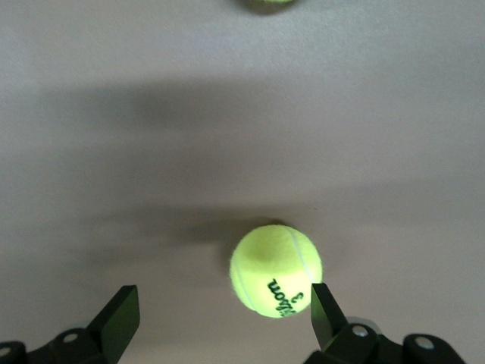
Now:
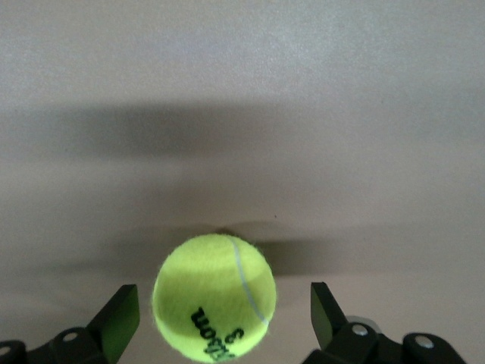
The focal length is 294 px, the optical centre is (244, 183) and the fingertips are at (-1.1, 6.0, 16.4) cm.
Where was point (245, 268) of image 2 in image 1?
[302, 249]
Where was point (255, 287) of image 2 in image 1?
[309, 263]
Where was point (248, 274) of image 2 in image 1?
[304, 254]
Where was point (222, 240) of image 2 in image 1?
[281, 230]
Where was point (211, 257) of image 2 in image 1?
[276, 243]
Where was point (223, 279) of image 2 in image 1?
[288, 258]
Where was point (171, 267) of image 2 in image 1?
[247, 250]
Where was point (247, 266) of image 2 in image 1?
[302, 248]
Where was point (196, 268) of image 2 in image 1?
[267, 251]
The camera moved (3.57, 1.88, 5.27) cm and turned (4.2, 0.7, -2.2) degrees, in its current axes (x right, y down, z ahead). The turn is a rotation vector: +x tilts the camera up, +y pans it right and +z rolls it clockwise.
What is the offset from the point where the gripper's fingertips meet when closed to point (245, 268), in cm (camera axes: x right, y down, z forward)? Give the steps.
Match in image 1: (302, 249)
Lens distortion: small
Corrected for the turn = (302, 249) rotated by (-4.2, -0.7, 2.2) degrees = (296, 274)
Shift in x = 296 - 245 = 51 px
Pixels from centre = 296 - 244 = 52 px
Depth = (focal length * move right - pixels from centre * move ahead) / shift = (294 * 3.57 - 52 * 5.27) / 51 = (1049.58 - 274.04) / 51 = 775.54 / 51 = 15.2 cm
Right of the camera = (x - centre x) * depth / focal length = (245 - 244) * 15.2 / 294 = 0.1 cm
Down from the camera = (y - centre y) * depth / focal length = (268 - 183) * 15.2 / 294 = 4.4 cm
From the fingertips = (right, down, depth) - fingertips = (0.1, 4.4, 15.2) - (-1.1, 6.0, 16.4) = (1.2, -1.6, -1.2) cm
Is that point where the fingertips would close? maybe
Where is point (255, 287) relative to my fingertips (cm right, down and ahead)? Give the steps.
Match in image 1: (309, 263)
Lens distortion: small
Corrected for the turn = (309, 263) rotated by (-4.2, -0.7, 2.2) degrees = (303, 289)
Shift in x = 303 - 255 = 48 px
Pixels from centre = 303 - 244 = 59 px
Depth = (focal length * move right - pixels from centre * move ahead) / shift = (294 * 3.57 - 59 * 5.27) / 48 = (1049.58 - 310.93) / 48 = 738.65 / 48 = 15.4 cm
Right of the camera = (x - centre x) * depth / focal length = (255 - 244) * 15.4 / 294 = 0.6 cm
Down from the camera = (y - centre y) * depth / focal length = (287 - 183) * 15.4 / 294 = 5.4 cm
From the fingertips = (right, down, depth) - fingertips = (0.6, 5.4, 15.4) - (-1.1, 6.0, 16.4) = (1.7, -0.6, -1.0) cm
Is that point where the fingertips would close? yes
